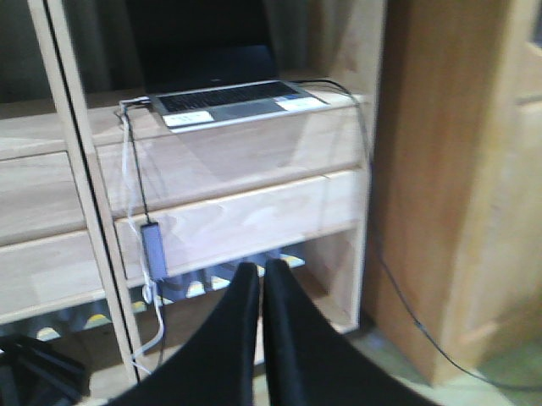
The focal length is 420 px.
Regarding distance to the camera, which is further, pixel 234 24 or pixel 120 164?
pixel 234 24

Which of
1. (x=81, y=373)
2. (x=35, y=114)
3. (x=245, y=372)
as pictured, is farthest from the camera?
(x=81, y=373)

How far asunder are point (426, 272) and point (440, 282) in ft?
0.15

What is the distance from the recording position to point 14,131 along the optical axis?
2.410ft

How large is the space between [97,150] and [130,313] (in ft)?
1.22

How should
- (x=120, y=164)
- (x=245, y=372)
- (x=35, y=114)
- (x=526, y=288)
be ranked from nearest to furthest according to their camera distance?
(x=245, y=372), (x=120, y=164), (x=35, y=114), (x=526, y=288)

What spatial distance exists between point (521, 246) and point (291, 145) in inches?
25.20

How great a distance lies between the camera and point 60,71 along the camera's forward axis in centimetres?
65.0

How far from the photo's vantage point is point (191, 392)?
2.40 inches

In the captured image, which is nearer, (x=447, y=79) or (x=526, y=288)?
(x=447, y=79)

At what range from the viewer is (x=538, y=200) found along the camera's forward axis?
979 millimetres

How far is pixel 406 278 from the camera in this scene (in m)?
1.14

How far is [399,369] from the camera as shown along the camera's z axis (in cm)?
119.7

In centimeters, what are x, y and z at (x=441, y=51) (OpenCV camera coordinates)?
(36.5, -27.1, 85.3)

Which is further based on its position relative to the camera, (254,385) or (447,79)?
(447,79)

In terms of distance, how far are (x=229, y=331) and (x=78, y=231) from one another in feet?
2.48

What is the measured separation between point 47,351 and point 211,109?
0.69 metres

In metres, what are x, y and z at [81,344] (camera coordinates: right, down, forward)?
(-0.489, 0.437, 1.154)

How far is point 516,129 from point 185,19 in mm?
717

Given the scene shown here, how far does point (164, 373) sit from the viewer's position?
6.7cm

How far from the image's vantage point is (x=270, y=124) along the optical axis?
82.4 centimetres

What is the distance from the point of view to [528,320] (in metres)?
1.22

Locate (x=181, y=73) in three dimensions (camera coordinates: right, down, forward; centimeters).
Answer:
(-17.0, -24.0, 90.0)
